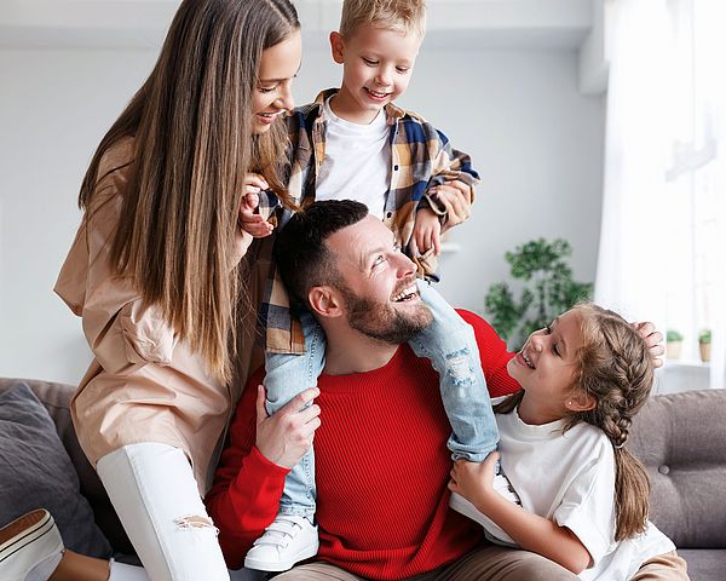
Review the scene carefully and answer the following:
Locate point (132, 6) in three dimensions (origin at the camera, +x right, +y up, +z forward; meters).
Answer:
(-1.51, 1.86, 6.16)

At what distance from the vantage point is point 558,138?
6.43 meters

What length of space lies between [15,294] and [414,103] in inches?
122

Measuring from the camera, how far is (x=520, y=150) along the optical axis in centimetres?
644

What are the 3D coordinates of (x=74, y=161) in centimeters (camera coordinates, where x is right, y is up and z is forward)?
(-204, 91, 664)

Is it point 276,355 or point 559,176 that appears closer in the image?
point 276,355

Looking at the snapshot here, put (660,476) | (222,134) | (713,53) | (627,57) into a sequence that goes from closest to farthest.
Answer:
(222,134), (660,476), (713,53), (627,57)

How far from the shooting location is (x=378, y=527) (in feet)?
6.88

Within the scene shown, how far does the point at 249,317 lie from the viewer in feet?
7.34

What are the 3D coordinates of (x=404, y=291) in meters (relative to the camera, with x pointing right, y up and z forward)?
(0.09, 0.00, 2.08)

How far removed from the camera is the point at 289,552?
2012mm

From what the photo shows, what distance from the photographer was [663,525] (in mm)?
2498

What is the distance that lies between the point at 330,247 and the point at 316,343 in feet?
0.73

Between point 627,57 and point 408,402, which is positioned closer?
point 408,402

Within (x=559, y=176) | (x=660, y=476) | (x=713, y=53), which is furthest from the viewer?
(x=559, y=176)

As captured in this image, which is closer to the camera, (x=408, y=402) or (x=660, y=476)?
(x=408, y=402)

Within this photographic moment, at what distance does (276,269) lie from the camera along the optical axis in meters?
2.19

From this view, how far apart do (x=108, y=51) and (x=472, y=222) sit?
2.84m

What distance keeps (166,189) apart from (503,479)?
94cm

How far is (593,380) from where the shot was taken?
1.95m

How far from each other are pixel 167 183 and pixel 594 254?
16.3 feet

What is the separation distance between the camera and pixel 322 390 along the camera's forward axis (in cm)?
217

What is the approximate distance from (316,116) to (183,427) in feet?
2.79
